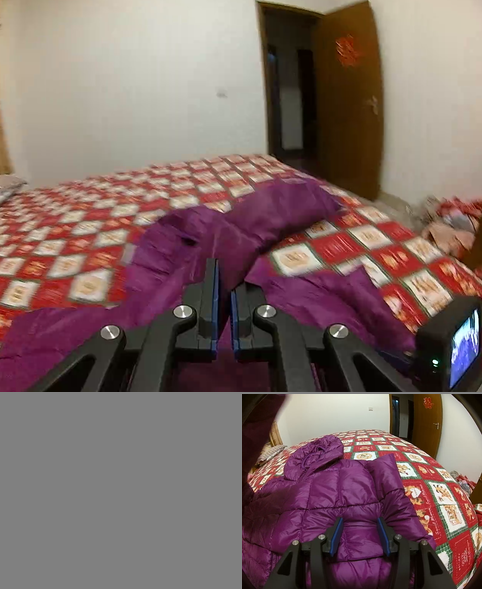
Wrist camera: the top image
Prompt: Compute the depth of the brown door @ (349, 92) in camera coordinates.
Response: That's 82.6 inches.

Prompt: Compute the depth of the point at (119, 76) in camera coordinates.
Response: That's 65.1 inches.

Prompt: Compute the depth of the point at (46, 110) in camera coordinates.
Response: That's 57.0 inches.

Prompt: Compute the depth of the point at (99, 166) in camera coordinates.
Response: That's 71.3 inches.

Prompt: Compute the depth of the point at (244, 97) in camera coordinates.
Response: That's 84.5 inches.

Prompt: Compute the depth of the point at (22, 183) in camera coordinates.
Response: That's 41.5 inches.

